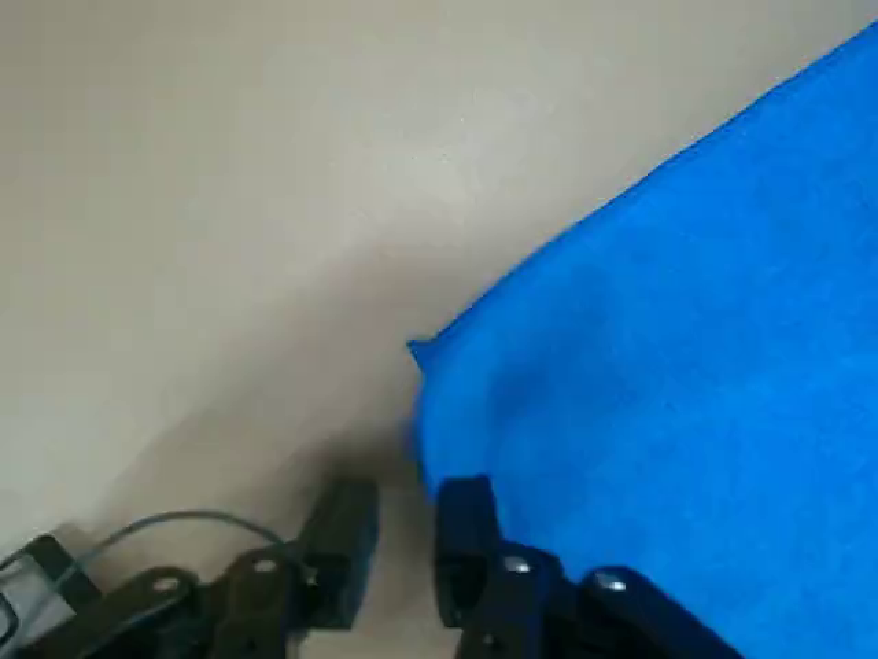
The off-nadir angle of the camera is 7°.
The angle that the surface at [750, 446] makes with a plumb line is 89°.
